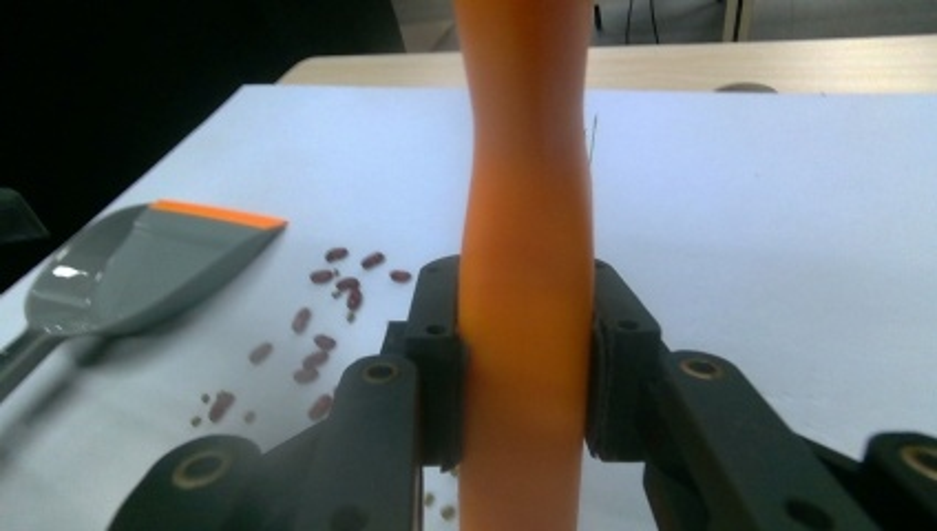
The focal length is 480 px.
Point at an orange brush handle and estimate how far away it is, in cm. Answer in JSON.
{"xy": [524, 268], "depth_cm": 7.6}
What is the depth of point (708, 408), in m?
0.060
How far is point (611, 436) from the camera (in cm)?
7.9
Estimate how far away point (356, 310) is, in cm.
30.0
